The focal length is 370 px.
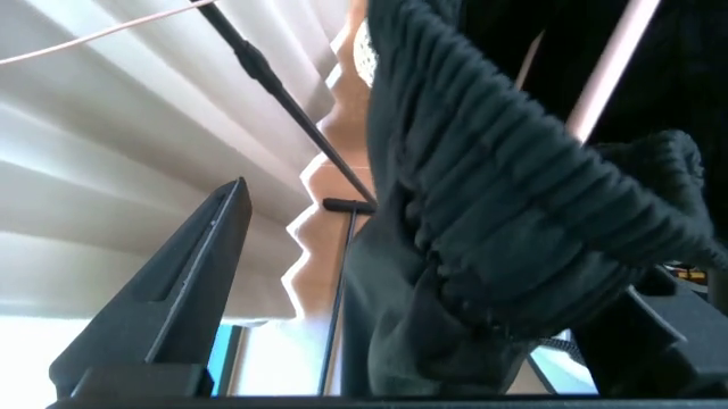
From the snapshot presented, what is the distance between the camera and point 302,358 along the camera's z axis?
47.12 inches

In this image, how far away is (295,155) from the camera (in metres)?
1.035

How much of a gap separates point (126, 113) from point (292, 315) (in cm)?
85.4

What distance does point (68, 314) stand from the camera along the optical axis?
0.527 m

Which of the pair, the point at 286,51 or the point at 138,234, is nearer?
the point at 138,234

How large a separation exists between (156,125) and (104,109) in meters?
0.087

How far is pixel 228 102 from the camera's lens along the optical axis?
0.757 meters

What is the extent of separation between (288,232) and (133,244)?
55.9 cm

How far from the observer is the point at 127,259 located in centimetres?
66.0

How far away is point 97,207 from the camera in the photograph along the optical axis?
55.3cm

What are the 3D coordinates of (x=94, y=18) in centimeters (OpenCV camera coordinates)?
(-35.5, -25.3, 49.6)

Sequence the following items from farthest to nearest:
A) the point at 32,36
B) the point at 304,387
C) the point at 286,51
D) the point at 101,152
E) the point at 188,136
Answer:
the point at 304,387
the point at 286,51
the point at 188,136
the point at 101,152
the point at 32,36

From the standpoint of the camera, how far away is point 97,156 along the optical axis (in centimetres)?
54.1

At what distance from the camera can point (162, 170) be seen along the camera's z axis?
25.54 inches

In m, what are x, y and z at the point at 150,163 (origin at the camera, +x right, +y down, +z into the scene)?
(-0.352, -0.074, 0.625)

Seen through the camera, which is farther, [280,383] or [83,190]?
[280,383]

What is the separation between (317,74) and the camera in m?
1.038

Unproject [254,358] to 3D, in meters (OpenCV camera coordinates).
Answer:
(-0.354, 0.512, 1.250)

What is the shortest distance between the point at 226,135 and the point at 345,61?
54.0cm

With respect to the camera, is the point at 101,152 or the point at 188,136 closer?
the point at 101,152

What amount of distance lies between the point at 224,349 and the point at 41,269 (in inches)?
32.94

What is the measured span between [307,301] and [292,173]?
0.460m

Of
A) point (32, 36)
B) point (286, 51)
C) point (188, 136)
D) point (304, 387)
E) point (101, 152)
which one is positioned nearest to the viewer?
point (32, 36)
